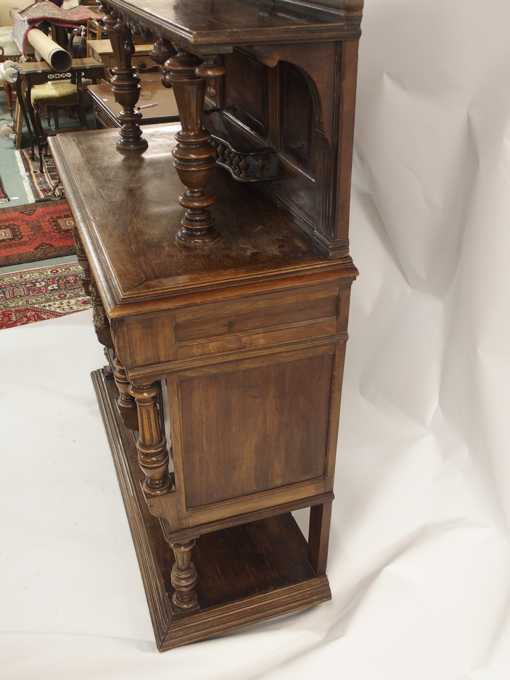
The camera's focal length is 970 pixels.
Between the wooden shelf top near [153, 221] and the lower shelf near [218, 557], which is further from where the shot was taken? lower shelf
For the log: distance between the wooden shelf top near [153, 221] and the lower shelf near [218, 557] in metres? Digits only. 0.96
